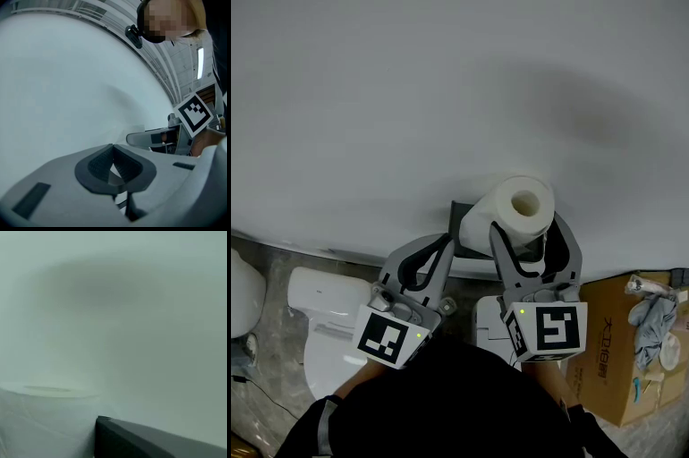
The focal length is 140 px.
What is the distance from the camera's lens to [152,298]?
0.609 feet

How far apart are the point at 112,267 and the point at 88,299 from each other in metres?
0.061

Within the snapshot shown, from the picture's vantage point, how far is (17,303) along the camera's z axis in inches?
7.32

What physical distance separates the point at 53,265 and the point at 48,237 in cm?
8.6

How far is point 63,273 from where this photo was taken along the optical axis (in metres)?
0.197

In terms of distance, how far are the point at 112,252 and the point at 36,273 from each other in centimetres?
12.7

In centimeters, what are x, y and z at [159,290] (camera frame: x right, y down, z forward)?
(6.0, -6.6, 18.9)

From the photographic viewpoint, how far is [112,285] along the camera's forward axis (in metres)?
0.190

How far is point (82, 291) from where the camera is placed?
189mm

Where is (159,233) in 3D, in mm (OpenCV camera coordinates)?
(89, -171, 215)

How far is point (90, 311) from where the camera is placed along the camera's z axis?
182 mm

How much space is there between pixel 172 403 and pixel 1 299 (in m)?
0.291

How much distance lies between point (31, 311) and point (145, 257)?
18.4 cm

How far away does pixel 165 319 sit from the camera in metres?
0.181

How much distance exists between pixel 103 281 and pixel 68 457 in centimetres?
19.4

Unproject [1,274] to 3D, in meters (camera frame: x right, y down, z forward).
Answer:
(-0.206, -0.147, 0.204)

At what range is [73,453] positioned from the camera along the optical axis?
0.074m

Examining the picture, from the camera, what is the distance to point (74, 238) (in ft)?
0.706
